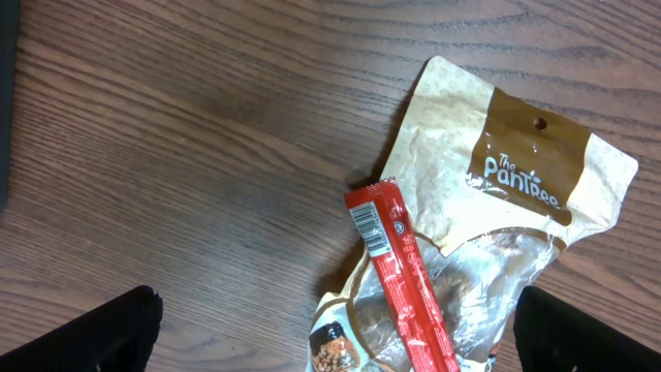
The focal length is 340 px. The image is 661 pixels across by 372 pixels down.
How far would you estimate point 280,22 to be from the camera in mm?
190

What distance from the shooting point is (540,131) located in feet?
0.648

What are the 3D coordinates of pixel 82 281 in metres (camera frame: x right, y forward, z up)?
(-0.180, 0.239, -0.068)

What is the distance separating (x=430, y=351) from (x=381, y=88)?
16.2cm

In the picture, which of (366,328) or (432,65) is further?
(366,328)

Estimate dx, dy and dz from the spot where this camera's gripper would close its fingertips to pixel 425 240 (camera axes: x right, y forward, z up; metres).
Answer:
(0.059, 0.113, 0.001)

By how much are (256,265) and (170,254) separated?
0.197 ft

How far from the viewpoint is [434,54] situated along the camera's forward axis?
195 mm

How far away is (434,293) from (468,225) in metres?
0.046

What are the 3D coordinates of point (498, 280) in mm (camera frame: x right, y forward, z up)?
(102, 205, -57)

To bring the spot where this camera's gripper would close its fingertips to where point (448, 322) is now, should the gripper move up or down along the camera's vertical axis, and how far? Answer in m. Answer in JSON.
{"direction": "down", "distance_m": 0.051}

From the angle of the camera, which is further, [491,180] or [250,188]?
[250,188]

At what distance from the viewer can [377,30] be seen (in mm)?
191

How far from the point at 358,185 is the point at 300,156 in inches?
1.66

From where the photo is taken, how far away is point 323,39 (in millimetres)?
193

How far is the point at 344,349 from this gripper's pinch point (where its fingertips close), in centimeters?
14.0

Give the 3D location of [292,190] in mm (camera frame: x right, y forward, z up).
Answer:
(-26, 219, -2)

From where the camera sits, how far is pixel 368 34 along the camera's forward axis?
0.630ft

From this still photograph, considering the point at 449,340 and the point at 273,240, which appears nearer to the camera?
the point at 449,340

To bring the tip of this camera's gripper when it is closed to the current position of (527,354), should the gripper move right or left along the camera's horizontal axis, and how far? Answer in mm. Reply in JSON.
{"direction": "right", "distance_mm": 50}

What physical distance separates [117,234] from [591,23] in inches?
12.74

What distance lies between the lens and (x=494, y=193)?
19.2 centimetres

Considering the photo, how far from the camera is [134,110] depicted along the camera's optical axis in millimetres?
204

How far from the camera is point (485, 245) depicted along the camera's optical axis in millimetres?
203

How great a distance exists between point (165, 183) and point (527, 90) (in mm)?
233
